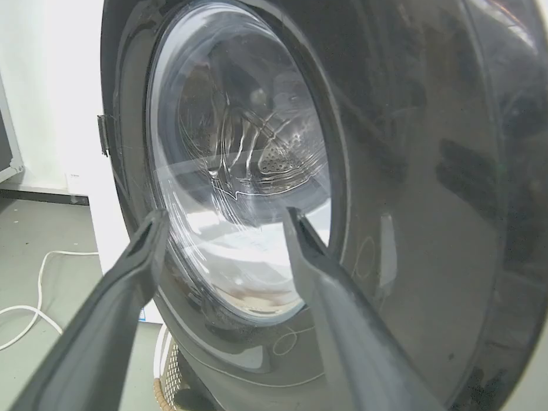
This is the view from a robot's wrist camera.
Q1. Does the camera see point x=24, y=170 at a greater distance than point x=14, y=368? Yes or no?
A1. yes

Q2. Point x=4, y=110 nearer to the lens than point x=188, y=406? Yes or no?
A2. no

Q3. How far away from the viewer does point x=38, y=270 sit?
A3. about 75.2 centimeters

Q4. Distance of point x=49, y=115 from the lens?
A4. about 92.2 centimeters

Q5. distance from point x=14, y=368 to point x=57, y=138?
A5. about 79.8 centimeters

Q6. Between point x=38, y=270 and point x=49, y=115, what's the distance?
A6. about 56.2 centimeters

